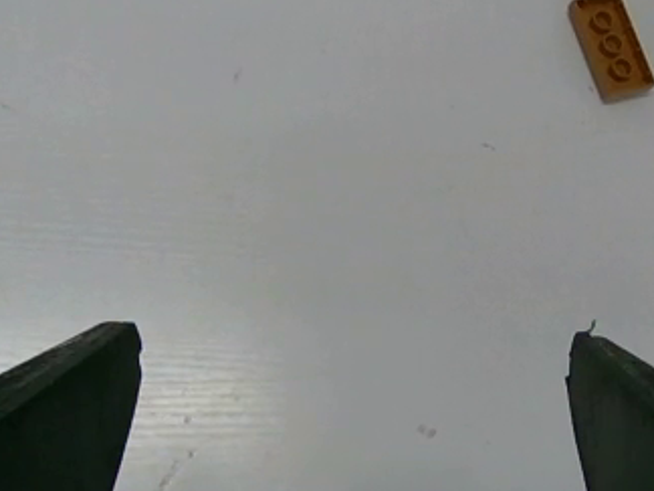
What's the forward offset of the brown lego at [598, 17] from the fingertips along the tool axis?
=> The brown lego at [598, 17] is 33.0 centimeters ahead.
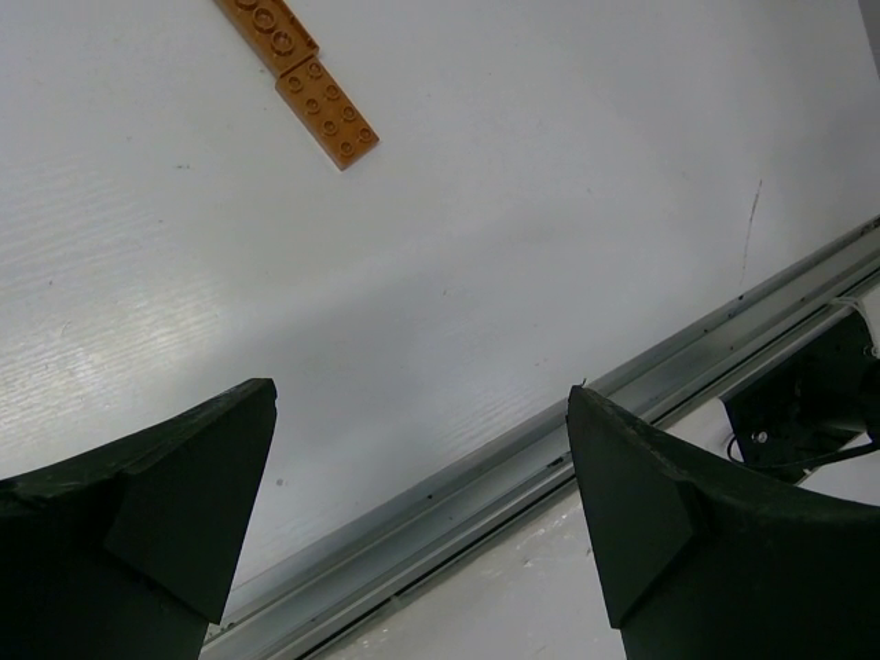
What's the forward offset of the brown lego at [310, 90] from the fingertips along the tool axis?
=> The brown lego at [310, 90] is 24.3 centimeters ahead.
